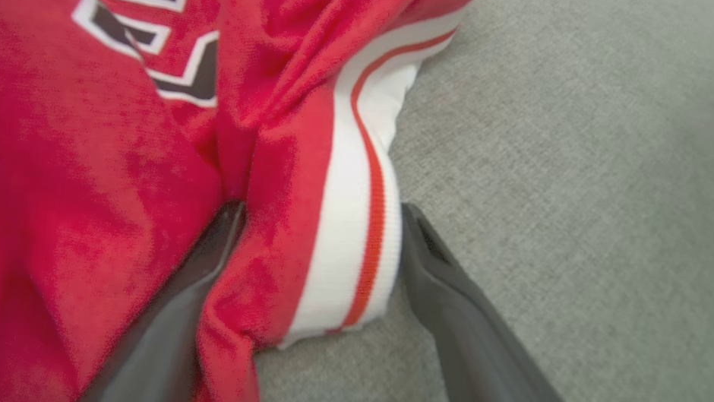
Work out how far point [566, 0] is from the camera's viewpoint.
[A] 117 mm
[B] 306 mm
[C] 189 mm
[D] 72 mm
C
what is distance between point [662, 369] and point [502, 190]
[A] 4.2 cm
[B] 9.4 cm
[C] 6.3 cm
C
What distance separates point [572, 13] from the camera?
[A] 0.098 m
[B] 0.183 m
B
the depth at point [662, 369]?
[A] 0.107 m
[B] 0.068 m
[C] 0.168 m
A
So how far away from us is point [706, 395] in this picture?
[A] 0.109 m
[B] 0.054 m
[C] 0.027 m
A
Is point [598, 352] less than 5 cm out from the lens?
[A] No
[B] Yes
A
